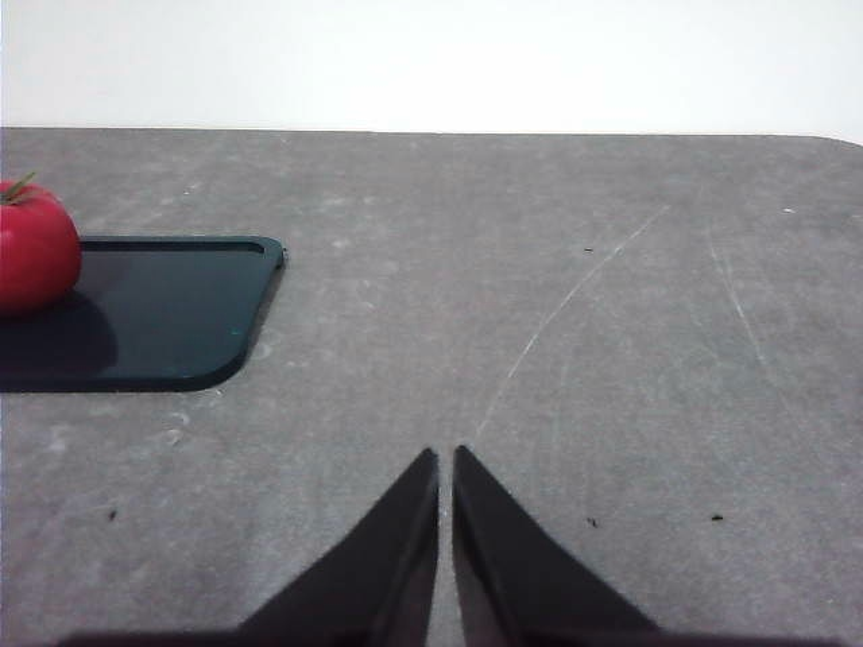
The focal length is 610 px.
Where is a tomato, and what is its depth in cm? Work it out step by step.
Location: (41, 245)
Edges: (40, 188), (40, 306)
Apparent size = 306 − 188 = 118 px
True size ≈ 7.0 cm
Distance from the camera = focal length × true size / apparent size = 610 × 7.0 / 118 = 36.2 cm
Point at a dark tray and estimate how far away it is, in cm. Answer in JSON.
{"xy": [157, 316], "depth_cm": 36.2}
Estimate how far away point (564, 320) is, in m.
0.379
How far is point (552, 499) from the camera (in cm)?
26.1
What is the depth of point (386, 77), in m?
0.666
